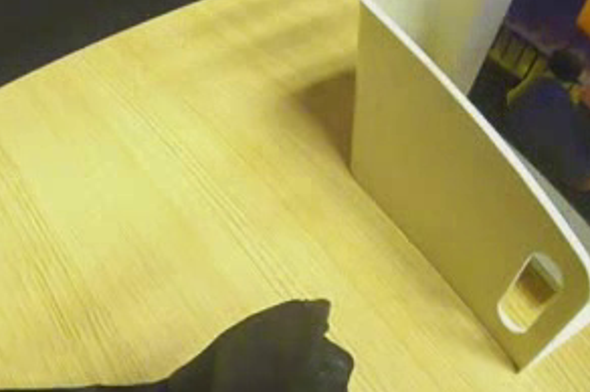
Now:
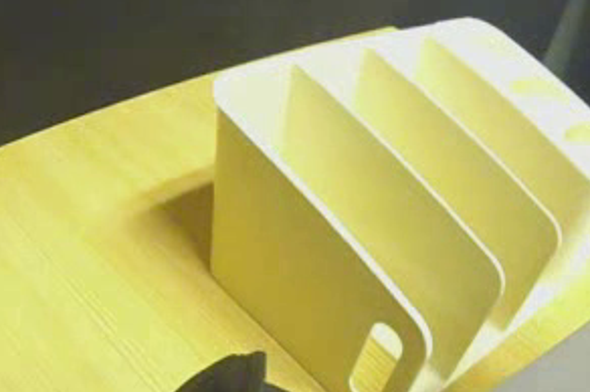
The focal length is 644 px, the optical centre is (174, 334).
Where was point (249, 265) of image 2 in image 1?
[393, 170]
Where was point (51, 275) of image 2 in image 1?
[178, 172]
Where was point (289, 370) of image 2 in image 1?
[434, 287]
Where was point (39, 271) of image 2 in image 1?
[165, 168]
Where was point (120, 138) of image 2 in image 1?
[250, 21]
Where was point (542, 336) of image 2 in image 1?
out of view
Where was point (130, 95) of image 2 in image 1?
out of view
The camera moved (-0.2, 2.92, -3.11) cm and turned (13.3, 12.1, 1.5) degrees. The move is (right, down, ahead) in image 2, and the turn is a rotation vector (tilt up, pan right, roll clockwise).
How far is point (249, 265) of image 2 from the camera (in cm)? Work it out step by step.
Match in image 1: (393, 170)
Lens distortion: too large to triangulate
Estimated depth ≈ 48.7 cm
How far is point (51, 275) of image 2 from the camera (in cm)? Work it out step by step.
Match in image 1: (178, 172)
Lens distortion: too large to triangulate
Estimated depth ≈ 53.7 cm
